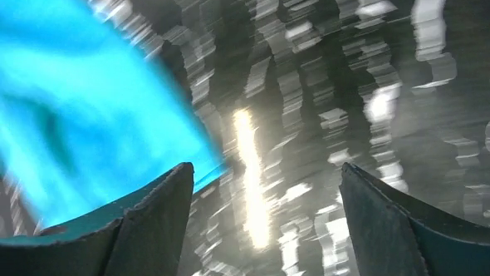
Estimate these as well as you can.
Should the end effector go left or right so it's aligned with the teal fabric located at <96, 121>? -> Left
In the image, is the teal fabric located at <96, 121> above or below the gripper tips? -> Above
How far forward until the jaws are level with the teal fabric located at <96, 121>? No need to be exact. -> About 5 in
